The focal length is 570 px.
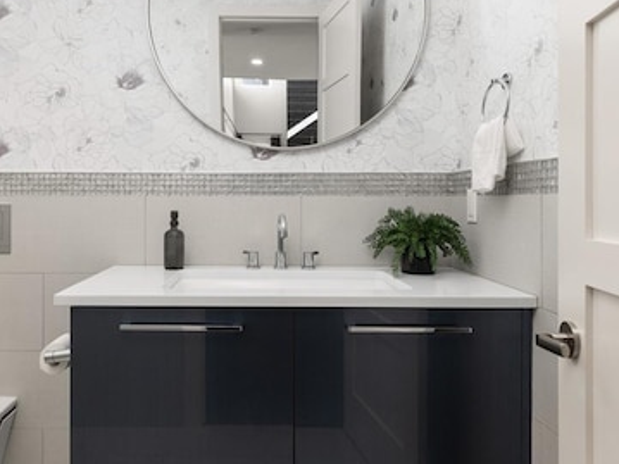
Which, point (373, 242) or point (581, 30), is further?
point (373, 242)

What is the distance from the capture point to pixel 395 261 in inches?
75.9

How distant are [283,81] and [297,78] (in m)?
0.05

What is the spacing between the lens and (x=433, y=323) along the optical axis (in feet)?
4.84

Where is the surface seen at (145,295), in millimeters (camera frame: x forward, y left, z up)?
(1393, 408, -158)

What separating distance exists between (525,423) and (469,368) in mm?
192

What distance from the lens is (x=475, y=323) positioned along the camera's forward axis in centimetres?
149

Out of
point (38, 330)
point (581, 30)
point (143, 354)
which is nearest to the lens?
point (581, 30)

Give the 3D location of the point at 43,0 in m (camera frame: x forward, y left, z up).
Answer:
(1.91, 0.94, 0.82)

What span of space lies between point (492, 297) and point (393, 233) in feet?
1.53

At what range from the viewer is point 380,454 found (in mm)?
1462

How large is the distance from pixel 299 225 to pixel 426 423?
0.82 meters

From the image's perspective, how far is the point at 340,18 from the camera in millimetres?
1995

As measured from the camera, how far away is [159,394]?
4.62ft

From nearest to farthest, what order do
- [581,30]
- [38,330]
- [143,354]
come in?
1. [581,30]
2. [143,354]
3. [38,330]

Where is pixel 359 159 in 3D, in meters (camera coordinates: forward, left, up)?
(2.06, -0.17, 0.26)

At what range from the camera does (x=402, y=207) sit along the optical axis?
2078 millimetres

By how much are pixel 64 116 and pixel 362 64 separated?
107 cm

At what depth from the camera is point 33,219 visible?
1932mm

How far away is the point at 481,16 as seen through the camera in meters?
1.83

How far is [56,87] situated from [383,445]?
156 centimetres

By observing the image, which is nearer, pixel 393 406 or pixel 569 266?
pixel 569 266

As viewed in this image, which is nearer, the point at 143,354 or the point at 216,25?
the point at 143,354
